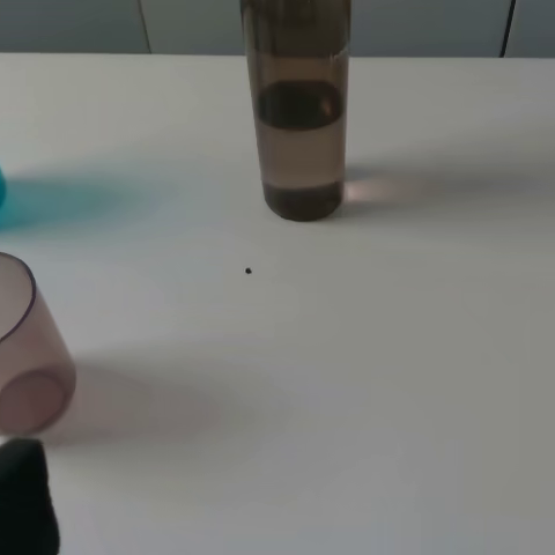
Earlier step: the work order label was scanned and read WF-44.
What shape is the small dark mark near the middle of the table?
A small round dot
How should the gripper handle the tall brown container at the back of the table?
Grip it gently around its sides and keep it upright so any liquid inside doesn't spill.
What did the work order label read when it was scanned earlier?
The work order label read WF-44.
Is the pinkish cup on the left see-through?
Yes, it's see-through
Tool tip moves 80 centimetres along its heading. Still short of the bottle at 300,116 afterwards? (yes/no)
No.
